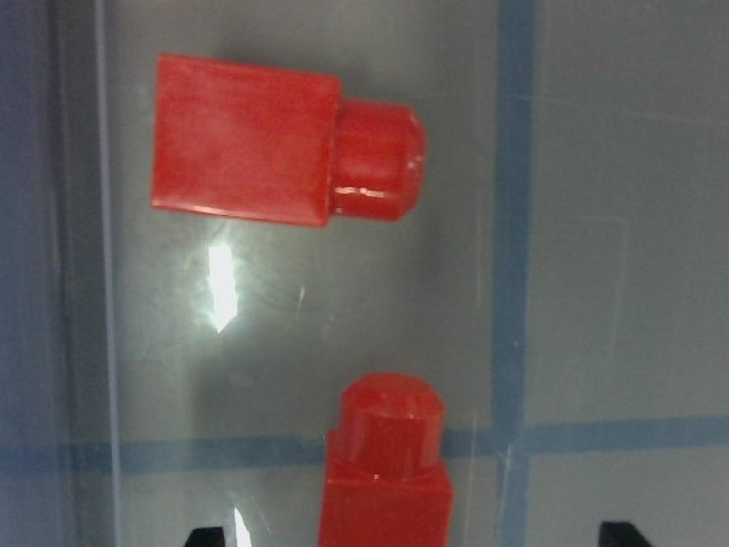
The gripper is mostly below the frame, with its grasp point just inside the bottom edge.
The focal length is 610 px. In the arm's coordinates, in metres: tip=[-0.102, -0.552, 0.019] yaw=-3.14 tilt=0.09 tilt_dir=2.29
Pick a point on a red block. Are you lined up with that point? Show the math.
Red block: at (380, 519)
Spot straight below the gripper: (408, 537)
Gap right in the image: about -0.008 m
Gap up in the image: about 0.012 m
Image right, in the arm's axes = (cos(yaw), sin(yaw)) = (cos(-3.14), sin(-3.14)) = (-1.000, -0.002)
Image up, in the arm's axes = (-sin(yaw), cos(yaw)) = (0.002, -1.000)
Move = gap right * image right + gap up * image up = -0.008 * (-1.000, -0.002) + 0.012 * (0.002, -1.000) = (0.008, -0.012) m
New position = tip + move = (-0.102, -0.552) + (0.008, -0.012) = (-0.094, -0.564) m
Distance to move = sqrt(0.008^2 + (-0.012)^2) = 0.014 m
Lined up (within 0.02 m)? 0.014 < 0.02, so yes
